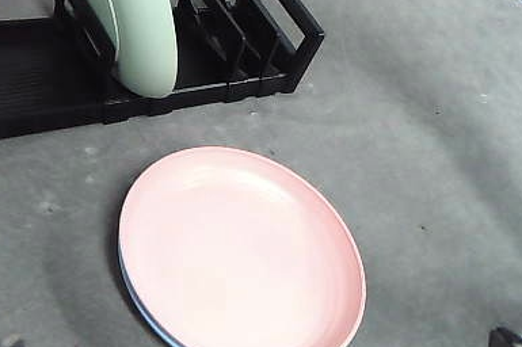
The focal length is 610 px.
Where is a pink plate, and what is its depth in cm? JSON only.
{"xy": [243, 266], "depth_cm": 49.3}
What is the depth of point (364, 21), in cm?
79.7
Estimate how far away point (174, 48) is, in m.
0.444
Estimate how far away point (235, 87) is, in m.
0.600
